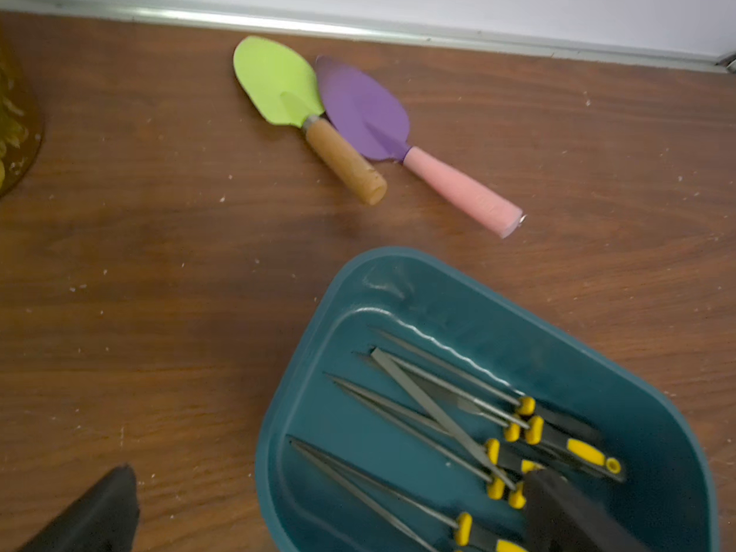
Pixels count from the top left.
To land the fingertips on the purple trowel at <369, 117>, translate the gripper 4.0 cm right, 2.9 cm up and 30.3 cm forward.
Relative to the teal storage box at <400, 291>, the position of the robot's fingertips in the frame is lower.
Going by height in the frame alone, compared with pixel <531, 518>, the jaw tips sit higher.
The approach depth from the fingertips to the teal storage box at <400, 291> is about 16.1 cm.
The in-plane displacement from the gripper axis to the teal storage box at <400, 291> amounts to 5.1 cm right and 5.2 cm down.
